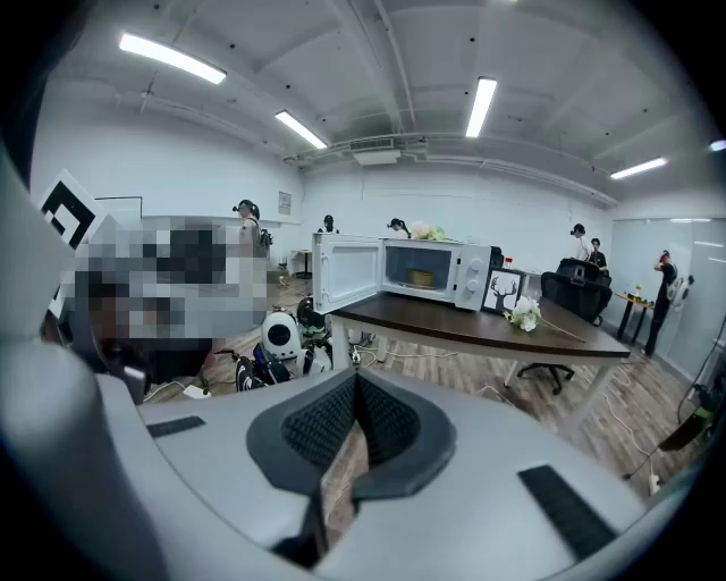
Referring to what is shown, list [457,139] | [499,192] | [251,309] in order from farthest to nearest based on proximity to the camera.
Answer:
[499,192] → [457,139] → [251,309]

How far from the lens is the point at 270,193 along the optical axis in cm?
328.9

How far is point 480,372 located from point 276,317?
181.7cm

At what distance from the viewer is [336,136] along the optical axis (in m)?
2.961

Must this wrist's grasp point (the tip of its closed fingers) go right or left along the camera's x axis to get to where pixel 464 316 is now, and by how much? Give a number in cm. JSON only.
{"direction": "right", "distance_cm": 37.9}

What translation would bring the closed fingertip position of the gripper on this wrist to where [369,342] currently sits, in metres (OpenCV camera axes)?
(0.075, 0.522, 1.614)

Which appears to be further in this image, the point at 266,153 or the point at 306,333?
the point at 266,153

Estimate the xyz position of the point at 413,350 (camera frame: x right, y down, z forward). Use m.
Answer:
(0.507, 0.633, 1.612)

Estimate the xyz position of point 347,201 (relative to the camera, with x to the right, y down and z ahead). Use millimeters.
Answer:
(-366, -2088, 3935)

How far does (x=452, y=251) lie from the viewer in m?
0.615

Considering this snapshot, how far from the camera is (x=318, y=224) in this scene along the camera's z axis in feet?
14.268

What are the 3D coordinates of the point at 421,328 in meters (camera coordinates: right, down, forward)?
(0.174, 0.124, 0.485)

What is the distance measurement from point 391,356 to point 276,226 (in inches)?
151.28

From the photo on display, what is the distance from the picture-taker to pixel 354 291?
2.071 ft

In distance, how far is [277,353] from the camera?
1.270 meters

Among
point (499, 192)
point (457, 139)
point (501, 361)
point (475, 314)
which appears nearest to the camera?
point (475, 314)

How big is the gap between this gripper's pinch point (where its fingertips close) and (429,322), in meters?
0.465

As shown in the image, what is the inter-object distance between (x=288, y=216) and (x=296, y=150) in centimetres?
158.6

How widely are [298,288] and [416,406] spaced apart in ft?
12.077

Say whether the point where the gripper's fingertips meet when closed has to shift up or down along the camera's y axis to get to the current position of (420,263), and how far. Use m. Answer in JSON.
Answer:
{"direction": "up", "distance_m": 0.167}

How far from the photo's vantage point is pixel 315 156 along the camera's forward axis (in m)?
3.268

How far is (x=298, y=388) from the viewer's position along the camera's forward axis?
2.99 inches

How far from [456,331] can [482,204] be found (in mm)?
3748

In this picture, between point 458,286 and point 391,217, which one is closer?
point 458,286

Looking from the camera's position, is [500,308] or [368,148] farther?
[368,148]

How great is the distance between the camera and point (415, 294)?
72.0cm

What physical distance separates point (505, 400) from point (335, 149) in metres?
4.668
